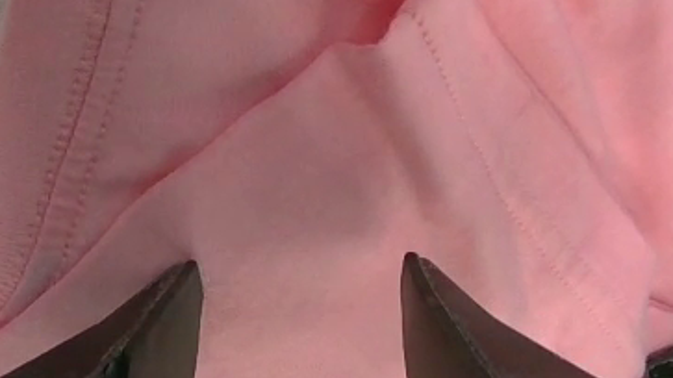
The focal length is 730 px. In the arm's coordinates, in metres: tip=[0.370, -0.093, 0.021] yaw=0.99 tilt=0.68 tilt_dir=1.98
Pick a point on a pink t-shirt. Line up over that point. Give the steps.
Pink t-shirt: pixel (312, 21)
Where the gripper would land: (283, 266)
Gap right in the picture: about 0.008 m
Gap up in the picture: about 0.050 m
Picture right, in the arm's axes = (cos(yaw), sin(yaw)) = (cos(0.99), sin(0.99)) = (0.549, 0.836)
Picture up, in the arm's axes = (-sin(yaw), cos(yaw)) = (-0.836, 0.549)
Move = gap right * picture right + gap up * picture up = 0.008 * (0.549, 0.836) + 0.050 * (-0.836, 0.549) = (-0.037, 0.034) m
New position = tip + move = (0.370, -0.093) + (-0.037, 0.034) = (0.333, -0.059) m
Distance to move = sqrt((-0.037)^2 + 0.034^2) = 0.050 m
Lined up before the move (within 0.02 m)? 0.050 >= 0.02, so no
